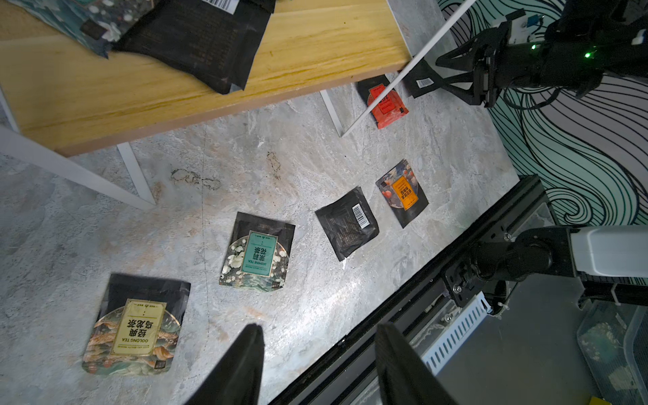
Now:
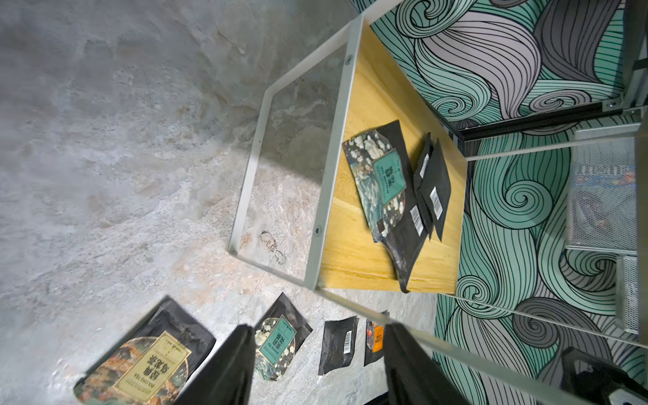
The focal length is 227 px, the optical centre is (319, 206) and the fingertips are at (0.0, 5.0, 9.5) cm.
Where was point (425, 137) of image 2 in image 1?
out of view
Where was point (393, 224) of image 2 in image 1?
[135, 19]
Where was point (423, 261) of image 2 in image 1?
[285, 46]
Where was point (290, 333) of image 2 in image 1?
[270, 241]
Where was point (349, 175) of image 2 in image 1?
out of view
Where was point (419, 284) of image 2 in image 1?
[298, 79]
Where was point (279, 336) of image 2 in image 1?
[258, 249]
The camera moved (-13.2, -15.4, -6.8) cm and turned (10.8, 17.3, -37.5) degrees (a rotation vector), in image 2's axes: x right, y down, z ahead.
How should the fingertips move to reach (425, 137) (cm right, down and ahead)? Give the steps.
In image 1: out of view, so can't triangulate
Depth by eye ≈ 26.2 cm
Right of the camera ≈ 12.3 cm
Down from the camera ≈ -7.5 cm
From the fingertips = (right, down, depth) - fingertips = (12.3, -7.5, 26.2) - (0.0, 5.0, 9.5) = (12.3, -12.5, 16.7) cm
Would the fingertips close on that exact spot? no
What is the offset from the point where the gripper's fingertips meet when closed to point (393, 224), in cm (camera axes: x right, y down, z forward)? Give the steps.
In image 1: (135, 19)
Lens distortion: small
With the camera's turn undone = (135, 19) rotated by (-10.8, -17.3, 37.5) degrees = (209, -41)
Shift in y = -41 - 224 = -265 px
Pixels from centre = -41 - 206 = -247 px
Depth = (focal length · move down - pixels from centre · move ahead) / shift = (227 · (-15.4) - (-247) · (-6.8)) / (-265) = (-3495.8 - 1679.6) / (-265) = -5175.4 / (-265) = 19.5 cm
Right of the camera = (x - centre x) · depth / focal length = (393 - 319) · 19.5 / 227 = 6.4 cm
Down from the camera = (y - centre y) · depth / focal length = (224 - 206) · 19.5 / 227 = 1.5 cm
From the fingertips = (right, down, depth) - fingertips = (6.4, 1.5, 19.5) - (0.0, 5.0, 9.5) = (6.4, -3.5, 10.0) cm
Would the fingertips close on that exact spot? no
